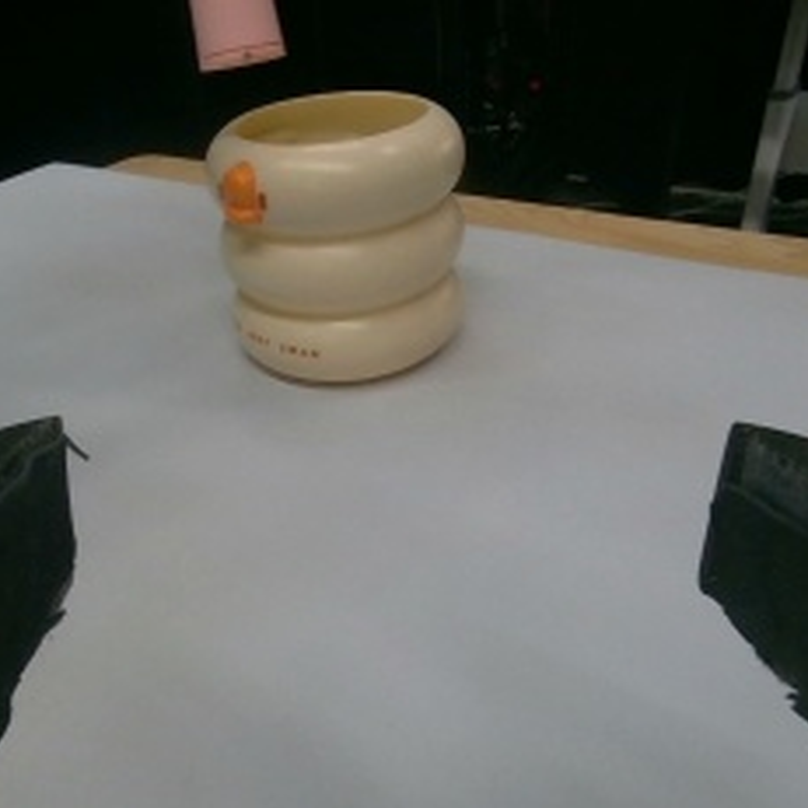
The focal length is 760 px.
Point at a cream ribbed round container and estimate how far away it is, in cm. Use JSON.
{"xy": [334, 166], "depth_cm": 26.6}
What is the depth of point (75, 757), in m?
0.192
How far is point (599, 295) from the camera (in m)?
0.360
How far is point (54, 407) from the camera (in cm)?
33.2
